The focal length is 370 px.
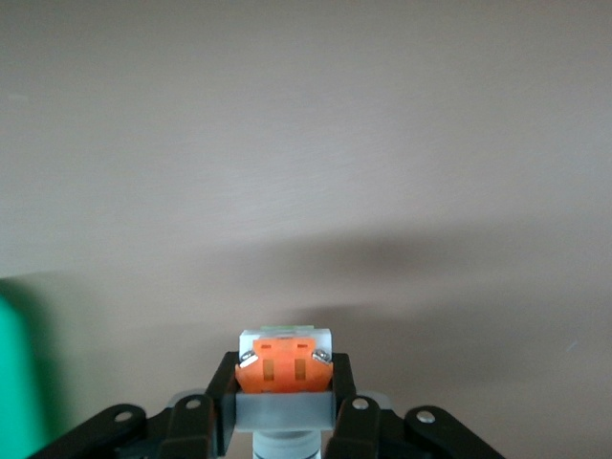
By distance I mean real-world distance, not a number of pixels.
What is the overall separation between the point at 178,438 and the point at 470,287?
0.654ft

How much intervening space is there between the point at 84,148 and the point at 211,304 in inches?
5.28

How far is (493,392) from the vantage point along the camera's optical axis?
241 mm

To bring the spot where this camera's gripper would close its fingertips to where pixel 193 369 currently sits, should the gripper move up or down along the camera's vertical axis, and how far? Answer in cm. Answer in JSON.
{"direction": "down", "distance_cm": 3.1}

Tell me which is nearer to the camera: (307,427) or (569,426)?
(307,427)

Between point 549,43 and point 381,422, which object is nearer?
point 381,422

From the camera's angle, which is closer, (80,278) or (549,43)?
(549,43)

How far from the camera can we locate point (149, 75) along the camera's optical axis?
9.37 inches

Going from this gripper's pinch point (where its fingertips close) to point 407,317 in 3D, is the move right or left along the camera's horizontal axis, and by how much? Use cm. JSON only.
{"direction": "right", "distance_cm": 7.5}

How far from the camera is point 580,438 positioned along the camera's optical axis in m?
0.24

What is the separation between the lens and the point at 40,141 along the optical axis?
0.25 m

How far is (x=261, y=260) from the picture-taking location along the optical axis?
244 mm

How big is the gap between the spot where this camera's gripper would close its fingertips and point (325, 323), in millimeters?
84

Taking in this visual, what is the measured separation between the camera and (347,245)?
0.24 metres

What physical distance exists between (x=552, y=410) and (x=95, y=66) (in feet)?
1.23

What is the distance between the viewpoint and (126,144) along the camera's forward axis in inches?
9.56

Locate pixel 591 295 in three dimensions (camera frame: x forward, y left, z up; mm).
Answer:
(232, -179, -39)

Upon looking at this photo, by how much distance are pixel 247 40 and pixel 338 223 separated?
12.9 centimetres

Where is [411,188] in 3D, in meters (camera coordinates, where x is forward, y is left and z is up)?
(0.234, -0.065, 0.028)

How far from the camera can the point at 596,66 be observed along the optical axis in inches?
8.67

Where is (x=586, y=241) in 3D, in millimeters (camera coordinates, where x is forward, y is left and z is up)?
(230, -174, -5)

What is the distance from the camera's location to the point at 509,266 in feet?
0.77

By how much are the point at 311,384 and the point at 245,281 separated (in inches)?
4.82

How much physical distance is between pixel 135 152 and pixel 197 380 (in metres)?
0.16

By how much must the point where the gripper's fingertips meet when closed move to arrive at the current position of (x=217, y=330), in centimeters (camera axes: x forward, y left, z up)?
(8.6, 5.1, -0.3)

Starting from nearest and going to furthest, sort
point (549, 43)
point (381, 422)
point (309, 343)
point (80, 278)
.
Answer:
1. point (381, 422)
2. point (309, 343)
3. point (549, 43)
4. point (80, 278)

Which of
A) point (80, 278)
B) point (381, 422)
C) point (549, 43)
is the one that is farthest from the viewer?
point (80, 278)
